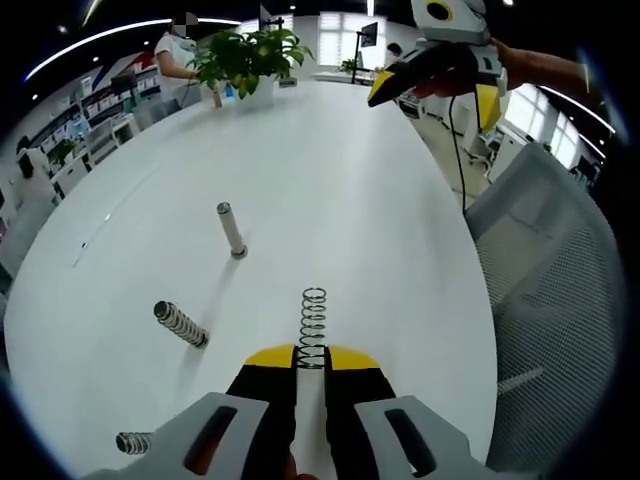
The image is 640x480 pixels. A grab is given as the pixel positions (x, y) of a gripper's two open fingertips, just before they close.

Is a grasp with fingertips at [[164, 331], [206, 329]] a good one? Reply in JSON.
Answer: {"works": true}

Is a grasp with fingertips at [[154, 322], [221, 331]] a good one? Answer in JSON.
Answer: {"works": true}

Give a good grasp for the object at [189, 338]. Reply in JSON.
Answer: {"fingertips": [[182, 368], [188, 290]]}

